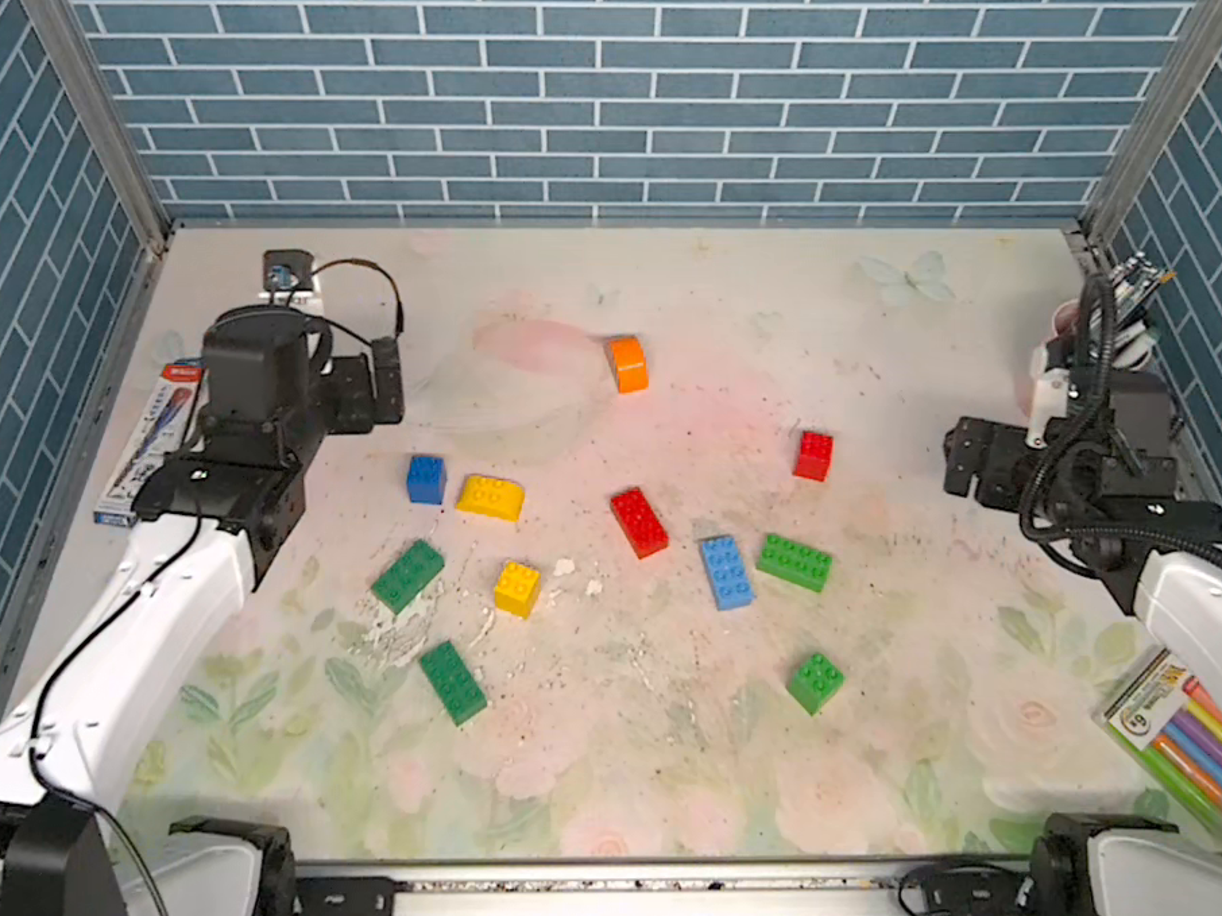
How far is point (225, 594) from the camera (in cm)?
55.6
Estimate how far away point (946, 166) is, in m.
1.212
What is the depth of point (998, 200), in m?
1.254
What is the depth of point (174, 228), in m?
1.256
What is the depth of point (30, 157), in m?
1.007
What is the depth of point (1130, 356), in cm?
98.1
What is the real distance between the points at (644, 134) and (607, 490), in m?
0.423
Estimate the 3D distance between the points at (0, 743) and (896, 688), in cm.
70.6
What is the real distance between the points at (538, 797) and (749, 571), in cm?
27.7
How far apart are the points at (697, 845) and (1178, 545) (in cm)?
44.3
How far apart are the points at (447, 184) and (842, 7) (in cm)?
50.8
